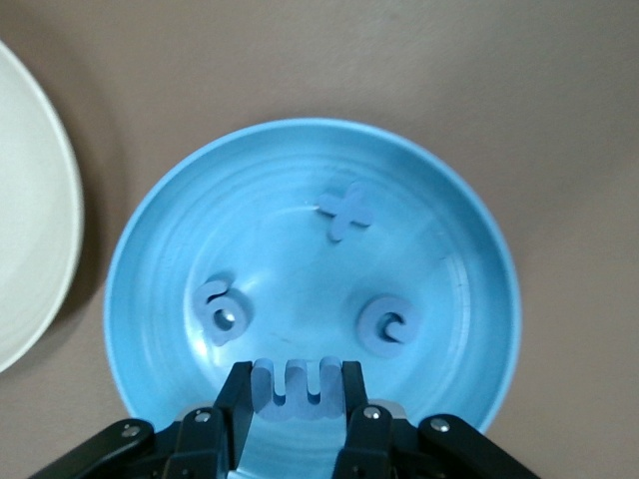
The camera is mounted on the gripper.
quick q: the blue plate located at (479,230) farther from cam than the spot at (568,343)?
nope
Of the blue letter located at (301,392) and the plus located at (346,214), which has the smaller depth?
the blue letter
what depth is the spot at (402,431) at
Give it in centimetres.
11.4 centimetres
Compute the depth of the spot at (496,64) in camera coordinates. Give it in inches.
7.6 inches
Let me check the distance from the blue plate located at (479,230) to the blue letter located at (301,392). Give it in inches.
4.4 inches
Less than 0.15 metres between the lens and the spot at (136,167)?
nope
